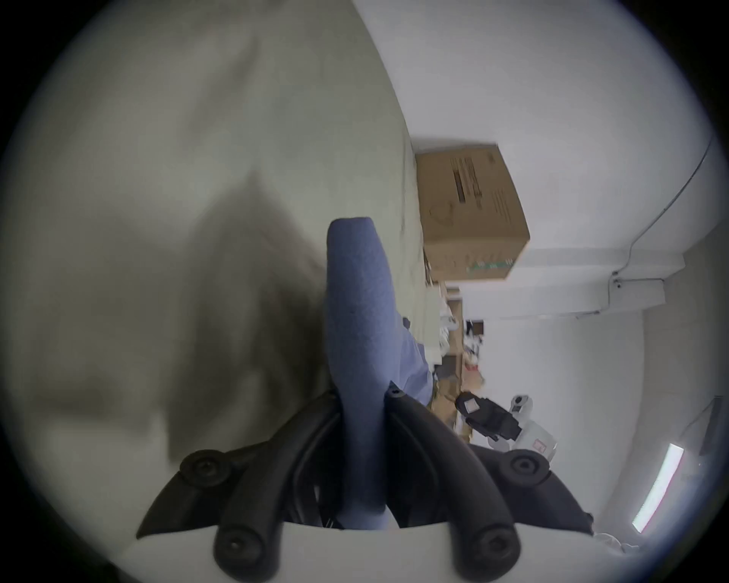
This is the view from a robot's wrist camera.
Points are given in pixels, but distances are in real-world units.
- pixel 248,153 to pixel 438,226 dist: 37.9 inches.
- dist pixel 210,203 to pixel 303,355: 4.8 inches.
- pixel 438,226 depth estimate: 37.3 inches.
- pixel 303,355 camera range: 6.2 inches.
- depth reading for pixel 210,203: 3.6 inches.
- nearest pick (pixel 504,429, pixel 364,439): Pixel 364,439.
- pixel 309,179 vs pixel 248,153 nearer camera: Pixel 248,153.
